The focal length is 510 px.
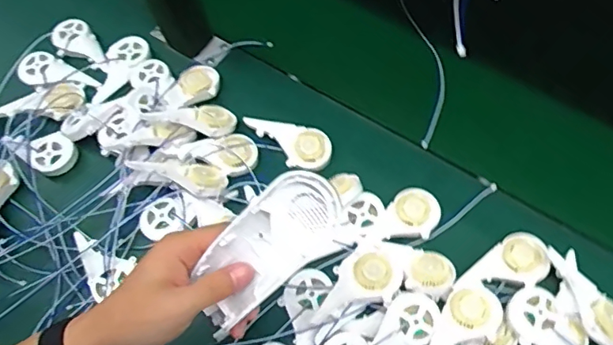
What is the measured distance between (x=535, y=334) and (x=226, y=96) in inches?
15.65

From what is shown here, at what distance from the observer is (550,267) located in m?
0.443

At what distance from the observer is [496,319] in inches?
16.18

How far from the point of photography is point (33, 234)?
50.8 centimetres

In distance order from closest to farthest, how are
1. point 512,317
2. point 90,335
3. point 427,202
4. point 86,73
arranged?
point 90,335 < point 512,317 < point 427,202 < point 86,73

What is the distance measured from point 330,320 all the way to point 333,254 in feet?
0.227

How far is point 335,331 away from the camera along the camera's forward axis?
43.8 centimetres

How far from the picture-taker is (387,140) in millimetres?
540

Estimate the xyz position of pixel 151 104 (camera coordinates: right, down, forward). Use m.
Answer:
(-0.165, -0.073, 0.562)

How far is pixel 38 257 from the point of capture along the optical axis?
1.657ft

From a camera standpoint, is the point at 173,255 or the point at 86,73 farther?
the point at 86,73

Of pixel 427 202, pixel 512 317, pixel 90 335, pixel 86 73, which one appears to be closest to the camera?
pixel 90 335

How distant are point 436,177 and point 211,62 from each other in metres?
0.292

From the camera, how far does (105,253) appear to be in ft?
1.617

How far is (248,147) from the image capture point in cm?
53.6

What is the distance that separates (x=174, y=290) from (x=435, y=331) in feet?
0.688

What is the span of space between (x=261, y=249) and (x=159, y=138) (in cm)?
23.2

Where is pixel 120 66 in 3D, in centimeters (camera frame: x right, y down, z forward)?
(-21.2, -12.1, 60.5)

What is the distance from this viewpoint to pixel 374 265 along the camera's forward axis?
0.439 metres

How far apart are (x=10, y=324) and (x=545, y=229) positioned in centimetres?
49.9

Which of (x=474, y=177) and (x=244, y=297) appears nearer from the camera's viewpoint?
(x=244, y=297)

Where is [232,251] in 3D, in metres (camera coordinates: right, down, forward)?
(-0.053, 0.056, 0.366)

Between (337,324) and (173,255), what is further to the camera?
(337,324)
